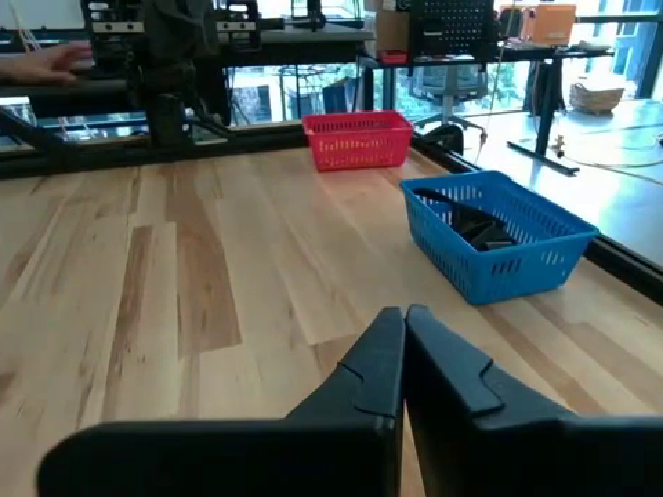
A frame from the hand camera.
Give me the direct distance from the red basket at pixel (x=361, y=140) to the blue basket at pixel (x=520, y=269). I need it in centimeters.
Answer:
The distance is about 34.0 centimeters.
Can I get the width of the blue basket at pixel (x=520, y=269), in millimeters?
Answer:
Somewhere near 160 millimeters.
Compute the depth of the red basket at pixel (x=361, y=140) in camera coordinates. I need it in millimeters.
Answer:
Roughly 611 millimeters.
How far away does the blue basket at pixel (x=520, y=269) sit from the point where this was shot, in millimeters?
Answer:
It's roughly 340 millimeters from the lens.
